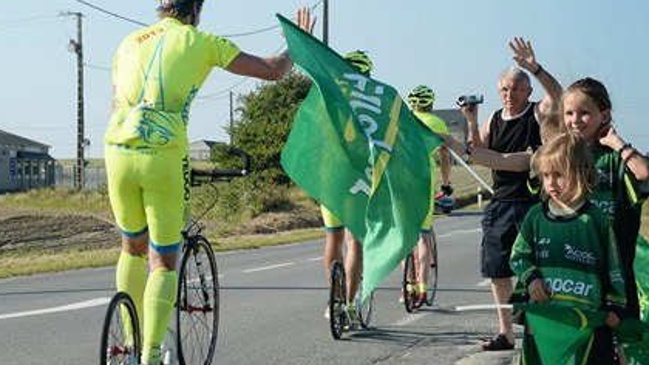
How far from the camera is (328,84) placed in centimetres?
559

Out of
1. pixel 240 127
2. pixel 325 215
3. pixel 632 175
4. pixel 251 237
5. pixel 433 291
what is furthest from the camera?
pixel 240 127

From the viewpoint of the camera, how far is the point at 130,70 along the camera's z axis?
5929mm

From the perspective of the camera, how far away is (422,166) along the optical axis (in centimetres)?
537

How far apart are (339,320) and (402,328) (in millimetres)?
871

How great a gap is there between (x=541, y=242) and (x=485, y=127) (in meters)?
2.91

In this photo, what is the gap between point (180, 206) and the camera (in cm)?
593

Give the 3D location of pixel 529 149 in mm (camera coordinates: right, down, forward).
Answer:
(1363, -222, 7274)

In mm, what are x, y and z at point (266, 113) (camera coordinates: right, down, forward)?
(-2708, -3214, 50504)

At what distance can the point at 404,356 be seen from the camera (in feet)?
25.6

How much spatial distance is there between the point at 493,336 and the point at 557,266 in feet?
14.0

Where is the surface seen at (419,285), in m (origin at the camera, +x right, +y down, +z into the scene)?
(0.92, 0.99, 10.55)

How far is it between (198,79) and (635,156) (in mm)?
2364

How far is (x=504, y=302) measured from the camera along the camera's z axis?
7.64 meters

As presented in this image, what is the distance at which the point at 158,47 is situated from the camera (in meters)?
5.92

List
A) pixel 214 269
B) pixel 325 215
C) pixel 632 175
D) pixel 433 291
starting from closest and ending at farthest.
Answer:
pixel 632 175, pixel 214 269, pixel 325 215, pixel 433 291

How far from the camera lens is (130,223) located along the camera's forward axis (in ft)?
19.6

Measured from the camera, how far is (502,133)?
7.46 m

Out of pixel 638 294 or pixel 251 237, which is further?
pixel 251 237

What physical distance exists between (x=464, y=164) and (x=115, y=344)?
2122 millimetres

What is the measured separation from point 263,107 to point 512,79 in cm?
4358

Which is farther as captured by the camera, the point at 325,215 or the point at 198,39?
the point at 325,215

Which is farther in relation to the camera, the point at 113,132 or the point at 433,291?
the point at 433,291
